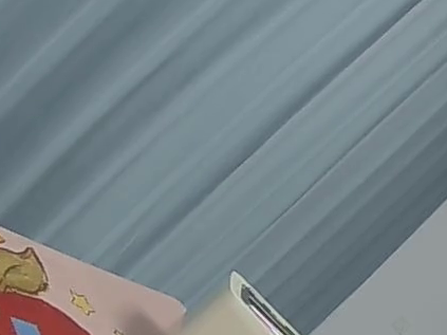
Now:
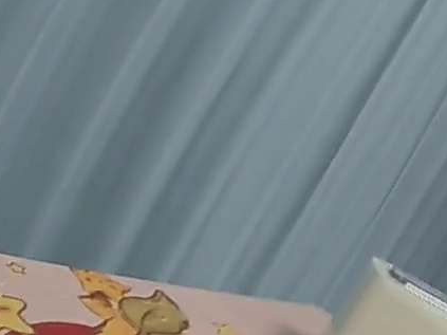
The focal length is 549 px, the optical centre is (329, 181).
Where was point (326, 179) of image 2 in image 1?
[230, 178]
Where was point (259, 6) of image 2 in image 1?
[211, 3]
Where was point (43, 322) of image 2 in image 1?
out of view
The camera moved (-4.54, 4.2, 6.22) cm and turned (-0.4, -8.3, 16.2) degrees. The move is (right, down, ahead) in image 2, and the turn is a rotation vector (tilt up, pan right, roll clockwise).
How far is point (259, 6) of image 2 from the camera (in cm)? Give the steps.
Match in image 1: (211, 3)
Lens distortion: too large to triangulate
Depth by eye ≈ 125.6 cm
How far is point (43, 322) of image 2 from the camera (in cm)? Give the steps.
Match in image 1: out of view, so can't triangulate
Depth by eye ≈ 43.6 cm
